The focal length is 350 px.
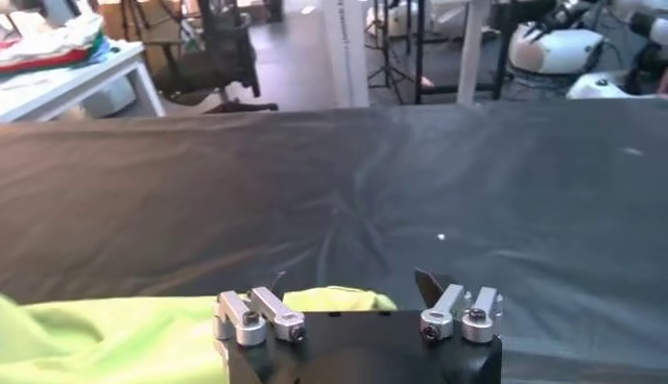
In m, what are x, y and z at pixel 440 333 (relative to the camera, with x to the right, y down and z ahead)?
(0.046, 0.059, 0.150)

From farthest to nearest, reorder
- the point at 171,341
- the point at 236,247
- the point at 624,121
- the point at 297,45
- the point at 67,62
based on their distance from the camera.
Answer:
the point at 297,45 → the point at 67,62 → the point at 624,121 → the point at 236,247 → the point at 171,341

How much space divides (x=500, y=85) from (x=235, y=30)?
160.2 cm

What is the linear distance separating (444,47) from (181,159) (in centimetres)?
306.8

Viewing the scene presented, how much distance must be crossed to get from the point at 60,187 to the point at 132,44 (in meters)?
0.86

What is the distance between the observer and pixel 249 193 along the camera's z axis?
41.4 centimetres

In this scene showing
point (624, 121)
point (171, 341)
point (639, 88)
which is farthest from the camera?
point (639, 88)

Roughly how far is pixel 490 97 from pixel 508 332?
2.28m

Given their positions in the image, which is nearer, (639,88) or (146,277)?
(146,277)

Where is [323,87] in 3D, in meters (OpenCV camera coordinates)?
(-0.102, -0.887, 2.754)

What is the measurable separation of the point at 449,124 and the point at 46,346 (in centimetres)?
48.8

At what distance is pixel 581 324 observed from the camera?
248 millimetres

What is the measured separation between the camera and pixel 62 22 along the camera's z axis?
234.4 cm

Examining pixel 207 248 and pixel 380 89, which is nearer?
pixel 207 248

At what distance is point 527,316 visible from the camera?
0.842 ft

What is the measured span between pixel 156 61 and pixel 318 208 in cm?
202.0

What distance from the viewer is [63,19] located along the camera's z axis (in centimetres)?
234.4

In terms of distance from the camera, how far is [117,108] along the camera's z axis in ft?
8.47

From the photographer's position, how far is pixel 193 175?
46.0 cm

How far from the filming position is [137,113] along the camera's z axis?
8.496ft

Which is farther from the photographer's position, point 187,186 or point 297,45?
point 297,45

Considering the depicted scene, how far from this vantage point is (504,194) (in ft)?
1.19

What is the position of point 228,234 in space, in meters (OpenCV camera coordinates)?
(-0.114, 0.039, 0.364)
